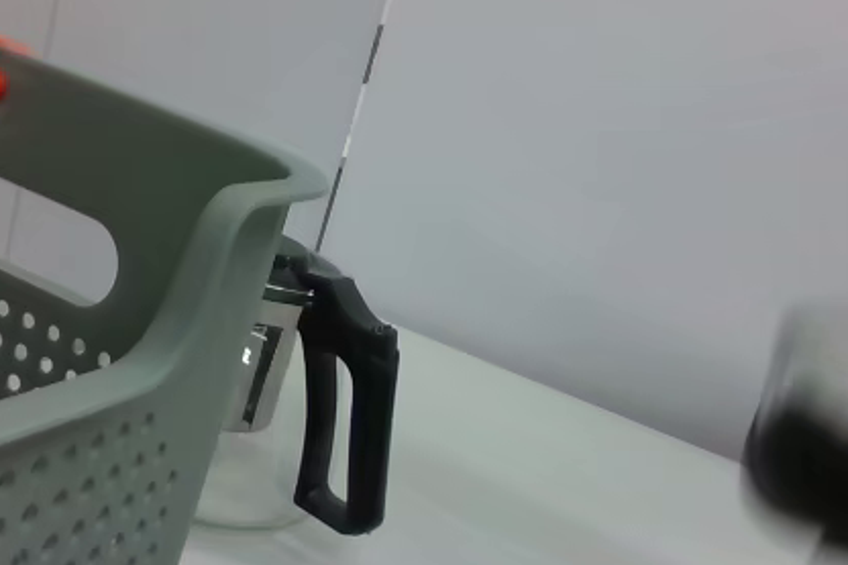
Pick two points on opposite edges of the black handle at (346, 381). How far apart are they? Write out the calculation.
True size ≈ 11.0 cm
Edge pixels: (345, 533), (347, 278)
Size in pixels = sqrt((347 - 345)^2 + (533 - 278)^2) = 255 px
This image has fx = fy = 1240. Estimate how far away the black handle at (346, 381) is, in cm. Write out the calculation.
Distance = focal length * true size / size in pixels = 1240 * 11.0 / 255 = 53.5 cm
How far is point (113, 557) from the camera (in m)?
0.28
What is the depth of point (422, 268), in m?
0.94
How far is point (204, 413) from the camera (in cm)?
30.1
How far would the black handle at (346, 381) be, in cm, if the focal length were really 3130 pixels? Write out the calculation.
Distance = focal length * true size / size in pixels = 3130 * 11.0 / 255 = 135.0 cm
